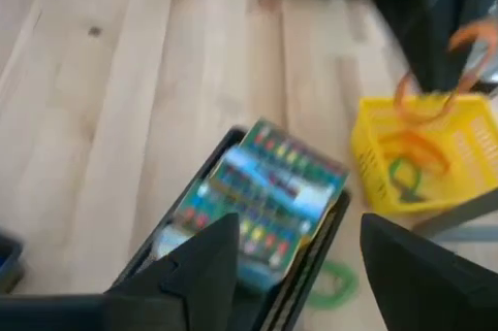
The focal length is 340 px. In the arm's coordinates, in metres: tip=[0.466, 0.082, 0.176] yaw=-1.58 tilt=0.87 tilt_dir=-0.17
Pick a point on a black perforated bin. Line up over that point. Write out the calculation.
Black perforated bin: pixel (263, 315)
Going straight down, the gripper lands at: (260, 279)
Error right in the picture ~ 0.016 m
Error up in the picture ~ -0.012 m
Picture right, in the arm's axes = (cos(yaw), sin(yaw)) = (cos(-1.58), sin(-1.58)) = (-0.009, -1.000)
Picture up, in the arm's axes = (-sin(yaw), cos(yaw)) = (1.000, -0.009)
Move = error right * picture right + error up * picture up = 0.016 * (-0.009, -1.000) + (-0.012) * (1.000, -0.009) = (-0.012, -0.016) m
New position = tip + move = (0.466, 0.082) + (-0.012, -0.016) = (0.454, 0.066) m
Length of the move = sqrt((-0.012)**2 + (-0.016)**2) = 0.02000 m
Lined up already (within 0.02 m)? 0.02000 >= 0.02, so no
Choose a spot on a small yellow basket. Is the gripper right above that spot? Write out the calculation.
Small yellow basket: pixel (464, 134)
Going straight down, the gripper lands at: (260, 279)
Error right in the picture ~ 0.234 m
Error up in the picture ~ 0.176 m
Picture right, in the arm's axes = (cos(yaw), sin(yaw)) = (cos(-1.58), sin(-1.58)) = (-0.009, -1.000)
Picture up, in the arm's axes = (-sin(yaw), cos(yaw)) = (1.000, -0.009)
Move = error right * picture right + error up * picture up = 0.234 * (-0.009, -1.000) + 0.176 * (1.000, -0.009) = (0.174, -0.236) m
New position = tip + move = (0.466, 0.082) + (0.174, -0.236) = (0.640, -0.154) m
Length of the move = sqrt(0.174**2 + (-0.236)**2) = 0.293 m
Lined up (within 0.02 m)? 0.293 >= 0.02, so no
